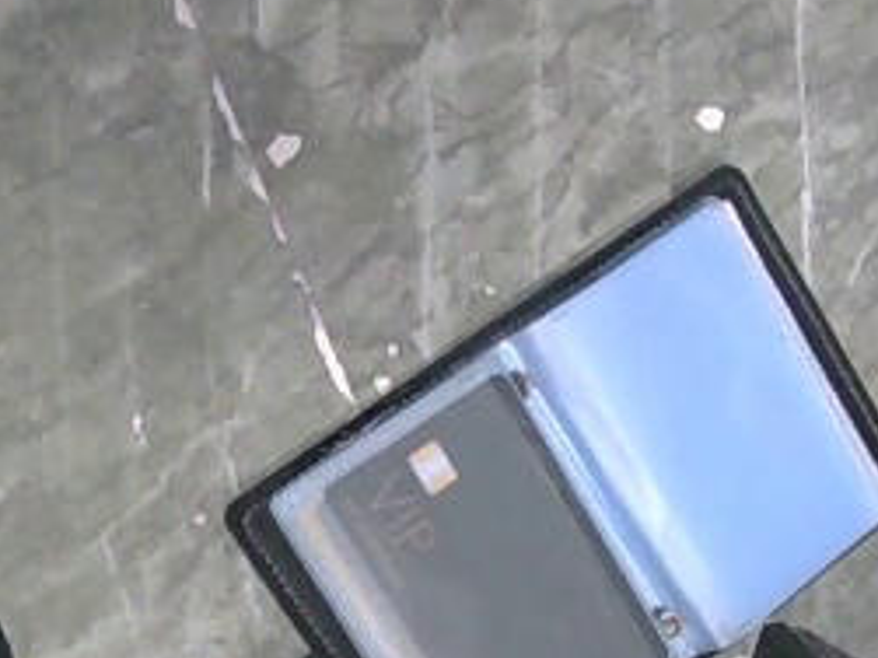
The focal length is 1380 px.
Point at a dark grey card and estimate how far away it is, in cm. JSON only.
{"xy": [484, 554], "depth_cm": 32.9}
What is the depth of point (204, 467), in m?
0.321
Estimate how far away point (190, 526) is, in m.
0.321
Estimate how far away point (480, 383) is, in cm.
33.3
